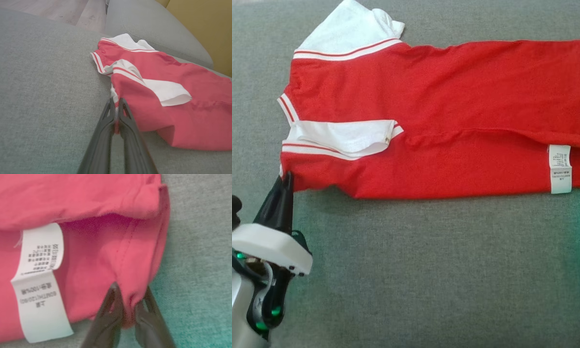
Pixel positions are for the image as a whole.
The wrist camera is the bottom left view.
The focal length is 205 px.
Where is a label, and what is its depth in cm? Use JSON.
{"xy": [41, 282], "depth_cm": 10.1}
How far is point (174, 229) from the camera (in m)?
0.117
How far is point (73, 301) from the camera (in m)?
0.105
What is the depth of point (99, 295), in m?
0.105
